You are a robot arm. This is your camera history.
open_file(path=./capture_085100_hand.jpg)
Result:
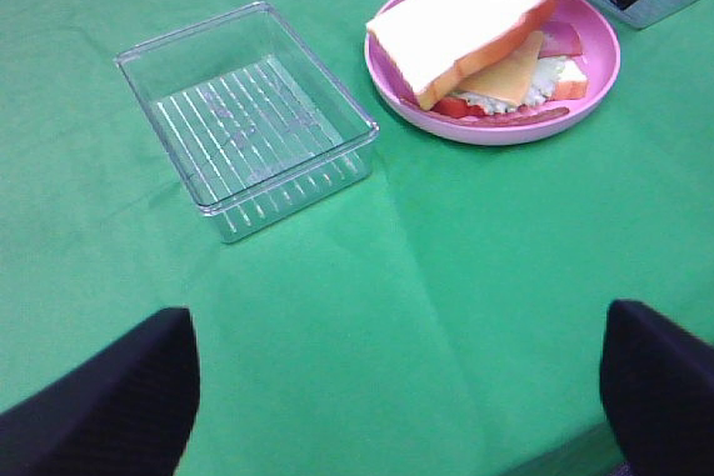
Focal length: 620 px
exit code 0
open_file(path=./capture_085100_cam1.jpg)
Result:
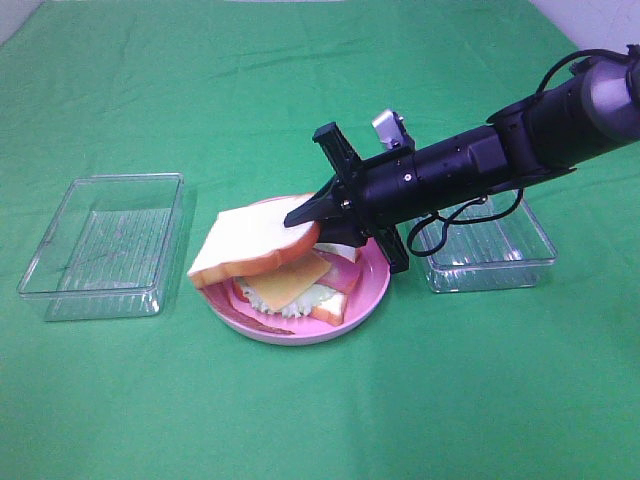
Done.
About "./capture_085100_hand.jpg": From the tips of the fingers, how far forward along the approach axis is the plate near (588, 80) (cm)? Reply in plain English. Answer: About 39.6 cm, forward only.
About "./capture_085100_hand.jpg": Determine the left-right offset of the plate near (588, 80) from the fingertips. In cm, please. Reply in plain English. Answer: 16.0 cm right, roughly.
